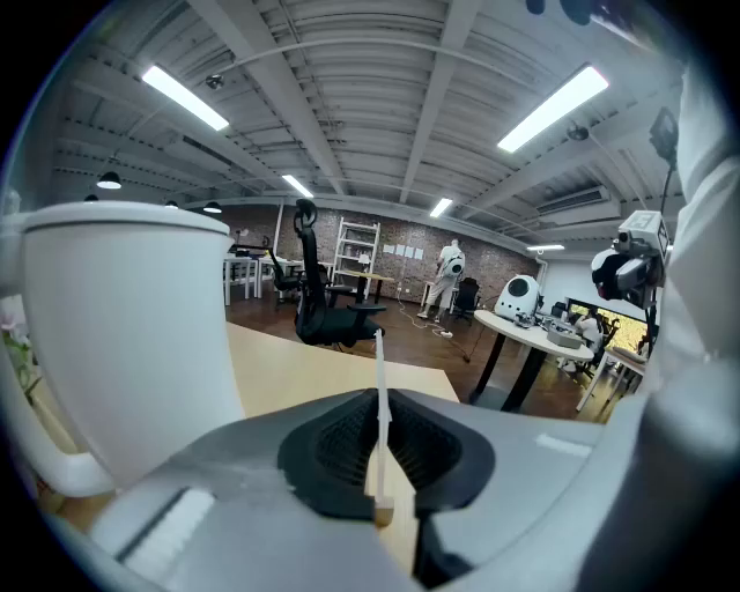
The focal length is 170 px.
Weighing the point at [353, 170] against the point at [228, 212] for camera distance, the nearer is the point at [353, 170].
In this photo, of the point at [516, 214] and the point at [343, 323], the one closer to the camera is the point at [343, 323].
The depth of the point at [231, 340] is 0.31 m.
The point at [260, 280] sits 2.91 m from the camera.
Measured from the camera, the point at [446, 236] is 4.15 m away.
